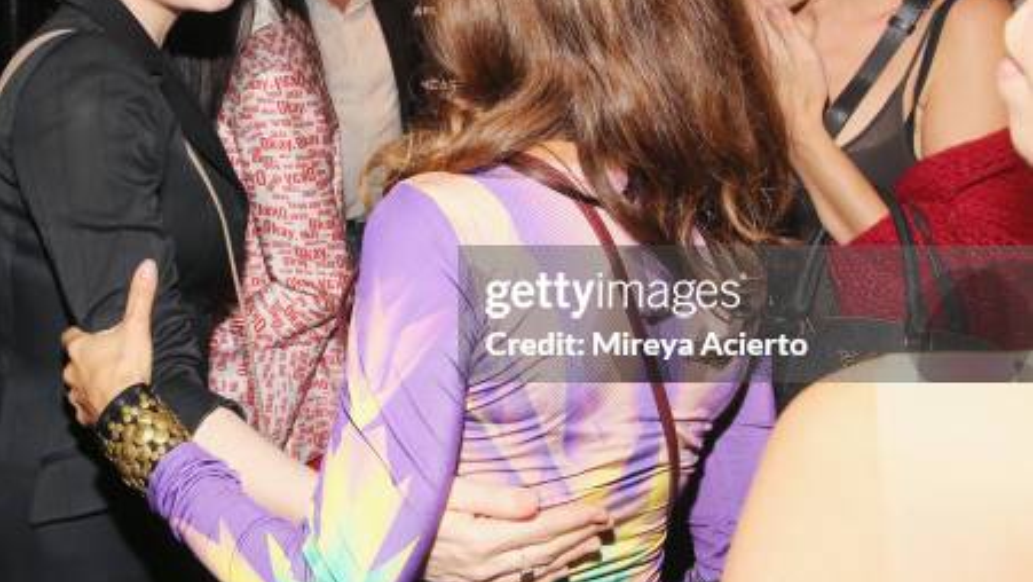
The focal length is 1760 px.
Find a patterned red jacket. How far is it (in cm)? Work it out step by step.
Pixel: (285, 241)
Opposite edges: (285, 17), (294, 457)
Size in the image = √((294 - 285)² + (457 - 17)²) = 440 px
True size ≈ 52.6 cm
Depth = focal length × true size / size in the image = 1760 × 52.6 / 440 = 210.4 cm
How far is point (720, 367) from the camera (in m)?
1.412
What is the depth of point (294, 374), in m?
2.119
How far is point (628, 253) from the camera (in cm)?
134.7
